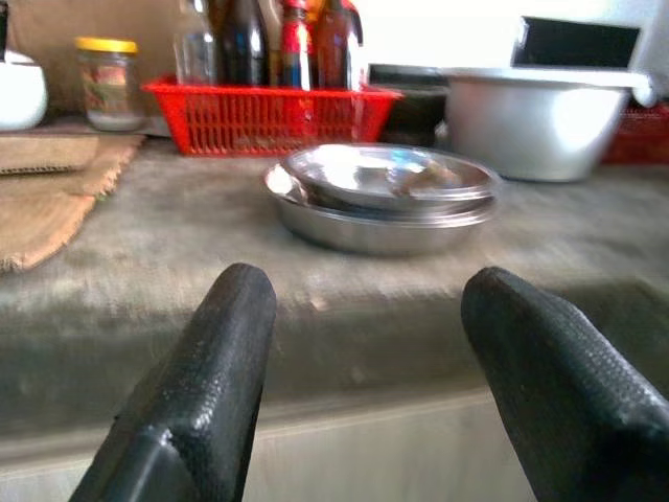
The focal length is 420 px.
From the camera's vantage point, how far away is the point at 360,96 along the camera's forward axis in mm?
518

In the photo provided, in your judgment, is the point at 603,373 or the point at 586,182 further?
the point at 586,182

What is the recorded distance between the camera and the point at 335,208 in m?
0.272

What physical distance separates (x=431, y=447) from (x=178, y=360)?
299mm

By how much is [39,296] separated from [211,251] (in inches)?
3.86

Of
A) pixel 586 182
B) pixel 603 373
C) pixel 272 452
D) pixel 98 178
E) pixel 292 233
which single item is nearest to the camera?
pixel 603 373

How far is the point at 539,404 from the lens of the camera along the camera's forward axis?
7.0 centimetres

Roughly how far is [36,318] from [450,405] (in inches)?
10.13

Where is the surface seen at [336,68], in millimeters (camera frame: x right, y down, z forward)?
(2, -225, 537)

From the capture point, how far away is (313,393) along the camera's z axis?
0.864ft

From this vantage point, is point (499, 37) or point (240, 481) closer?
point (240, 481)

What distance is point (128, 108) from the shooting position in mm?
596

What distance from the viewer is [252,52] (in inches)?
20.51

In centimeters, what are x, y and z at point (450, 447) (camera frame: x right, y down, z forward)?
(8.8, 15.2, 32.0)

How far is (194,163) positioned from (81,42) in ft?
0.817

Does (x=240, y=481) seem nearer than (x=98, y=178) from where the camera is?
Yes

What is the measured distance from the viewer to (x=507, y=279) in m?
0.089

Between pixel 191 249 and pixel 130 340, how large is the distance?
3.28 inches

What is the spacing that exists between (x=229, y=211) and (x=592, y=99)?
15.50 inches

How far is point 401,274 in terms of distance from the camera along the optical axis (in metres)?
0.270

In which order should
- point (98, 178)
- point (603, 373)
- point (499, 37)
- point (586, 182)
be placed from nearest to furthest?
point (603, 373) < point (98, 178) < point (586, 182) < point (499, 37)

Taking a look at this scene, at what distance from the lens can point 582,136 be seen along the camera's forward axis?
1.557 feet

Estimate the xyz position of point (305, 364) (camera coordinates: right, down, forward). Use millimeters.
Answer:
(-17, 70, 251)
